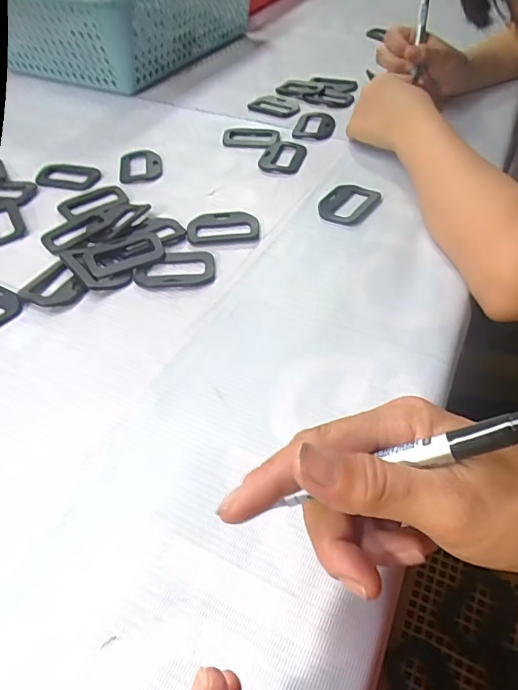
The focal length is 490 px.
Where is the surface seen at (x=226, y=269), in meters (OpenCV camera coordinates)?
(-0.025, -0.059, 0.381)

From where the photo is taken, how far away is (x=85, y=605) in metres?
0.218

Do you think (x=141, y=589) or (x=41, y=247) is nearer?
(x=141, y=589)

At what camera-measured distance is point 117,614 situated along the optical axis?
0.708 feet

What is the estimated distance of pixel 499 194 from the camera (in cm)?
34.9

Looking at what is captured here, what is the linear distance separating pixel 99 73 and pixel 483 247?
20.73 inches

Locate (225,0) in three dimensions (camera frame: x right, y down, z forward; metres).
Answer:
(-0.048, -0.495, 0.698)

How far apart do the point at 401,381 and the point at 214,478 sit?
0.418 ft

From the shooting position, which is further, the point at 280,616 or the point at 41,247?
the point at 41,247

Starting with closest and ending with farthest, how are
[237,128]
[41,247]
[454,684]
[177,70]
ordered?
[454,684] → [41,247] → [237,128] → [177,70]

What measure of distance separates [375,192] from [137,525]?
35.1 cm

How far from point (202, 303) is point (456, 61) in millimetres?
428

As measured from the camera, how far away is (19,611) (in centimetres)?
21.7

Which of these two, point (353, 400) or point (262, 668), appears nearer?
point (262, 668)

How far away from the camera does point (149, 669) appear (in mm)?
201

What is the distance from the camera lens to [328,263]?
385 mm

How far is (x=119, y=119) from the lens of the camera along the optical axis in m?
0.584

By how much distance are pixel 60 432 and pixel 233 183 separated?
0.984 ft

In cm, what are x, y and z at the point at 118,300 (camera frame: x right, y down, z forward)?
(-10.4, -3.3, 36.0)

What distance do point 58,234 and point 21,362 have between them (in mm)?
143

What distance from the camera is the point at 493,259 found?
13.24 inches

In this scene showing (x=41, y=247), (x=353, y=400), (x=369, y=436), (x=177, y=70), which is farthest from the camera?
(x=177, y=70)

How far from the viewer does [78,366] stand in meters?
0.319
